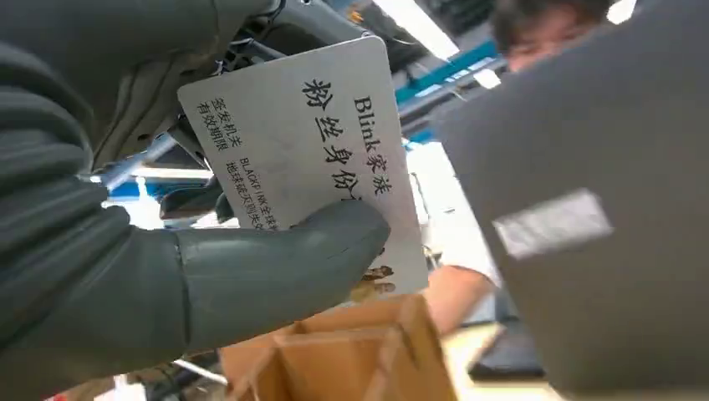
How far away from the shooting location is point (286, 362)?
0.222m

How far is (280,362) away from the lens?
22.3cm

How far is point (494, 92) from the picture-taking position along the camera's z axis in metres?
0.246

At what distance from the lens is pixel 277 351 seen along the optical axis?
8.75 inches

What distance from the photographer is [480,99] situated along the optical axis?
0.250 meters

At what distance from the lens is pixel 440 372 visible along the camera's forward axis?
197 mm

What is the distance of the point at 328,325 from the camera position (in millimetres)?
234

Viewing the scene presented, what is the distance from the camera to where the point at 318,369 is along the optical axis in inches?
8.36

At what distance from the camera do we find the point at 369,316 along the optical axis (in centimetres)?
22.1
